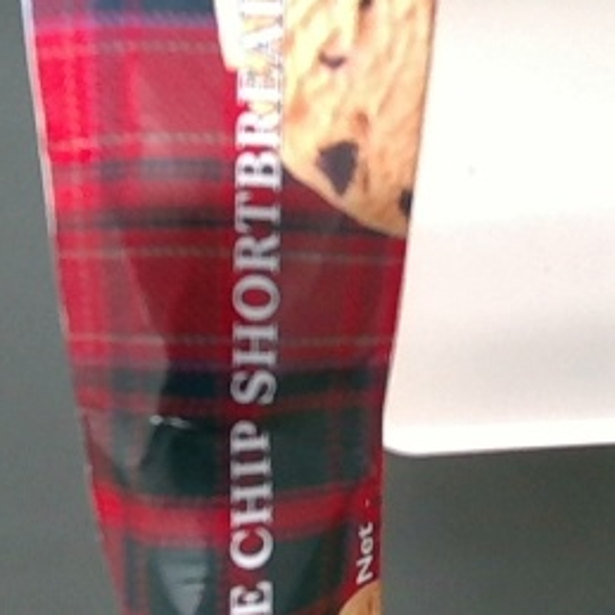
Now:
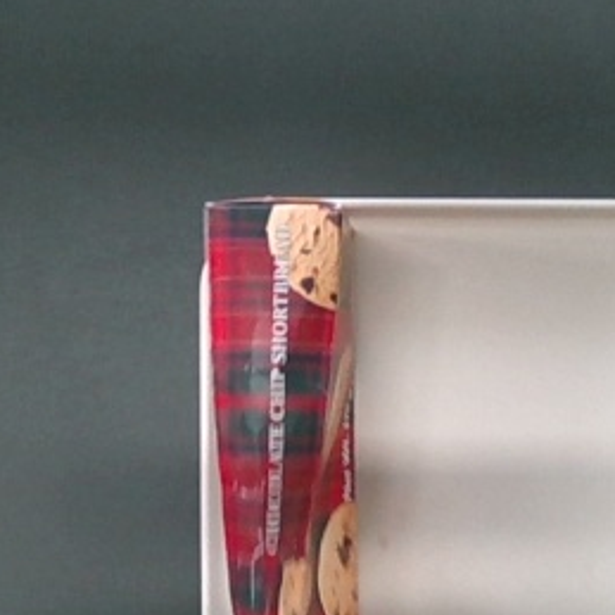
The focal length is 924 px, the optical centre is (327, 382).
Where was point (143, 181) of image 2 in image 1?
out of view
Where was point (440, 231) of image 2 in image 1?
out of view
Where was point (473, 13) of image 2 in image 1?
out of view
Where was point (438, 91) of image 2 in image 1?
out of view
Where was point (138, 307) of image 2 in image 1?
out of view
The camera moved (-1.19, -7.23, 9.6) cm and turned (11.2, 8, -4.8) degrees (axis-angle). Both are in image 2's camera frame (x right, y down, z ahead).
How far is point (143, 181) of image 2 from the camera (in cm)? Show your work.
Same point in image 1: out of view, so can't triangulate
Depth by eye ≈ 35.4 cm
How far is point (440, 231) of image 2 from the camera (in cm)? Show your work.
Same point in image 1: out of view, so can't triangulate
Depth by eye ≈ 35.2 cm
